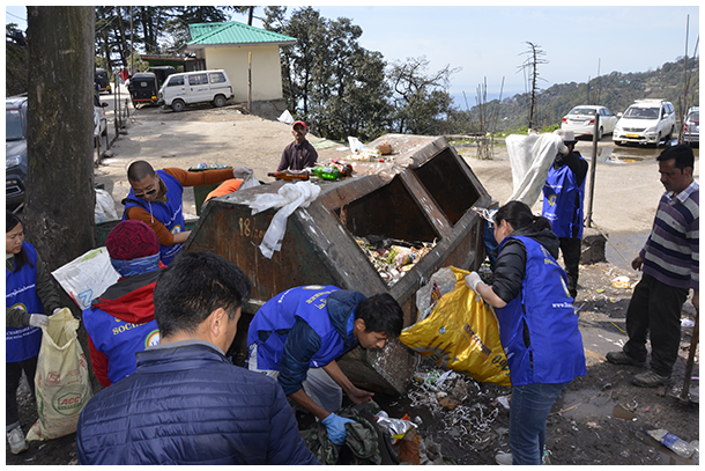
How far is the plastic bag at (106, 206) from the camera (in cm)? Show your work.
Endpoints: (98, 188), (98, 223)
Physical size ≈ 34.8 cm
Apparent size = 223 − 188 = 35 px
Focal length ≈ 450 px
Distance = focal length × physical size ÷ apparent size = 450 × 34.8 ÷ 35 = 447.4 cm
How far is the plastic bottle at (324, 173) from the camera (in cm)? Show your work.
Endpoints: (311, 173), (341, 174)
Physical size ≈ 23.8 cm
Apparent size = √((341 − 311)² + (174 − 173)²) = 30 px
Distance = focal length × physical size ÷ apparent size = 450 × 23.8 ÷ 30 = 357.0 cm
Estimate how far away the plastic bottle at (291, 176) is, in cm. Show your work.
Endpoints: (267, 174), (310, 176)
Physical size ≈ 33.1 cm
Apparent size = √((310 − 267)² + (176 − 174)²) = 43 px
Distance = focal length × physical size ÷ apparent size = 450 × 33.1 ÷ 43 = 346.4 cm
